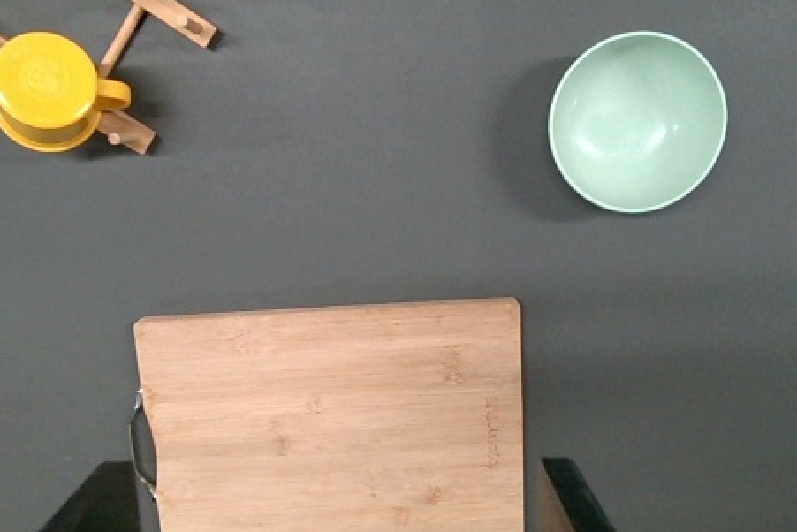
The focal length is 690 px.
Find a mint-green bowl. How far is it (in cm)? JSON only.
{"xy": [638, 108], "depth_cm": 55.2}
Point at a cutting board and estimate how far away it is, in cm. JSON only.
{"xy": [326, 435], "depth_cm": 60.4}
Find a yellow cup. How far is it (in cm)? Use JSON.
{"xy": [50, 96], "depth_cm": 46.0}
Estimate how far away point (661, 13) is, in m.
0.551
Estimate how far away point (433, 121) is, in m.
0.568
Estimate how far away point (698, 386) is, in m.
0.608
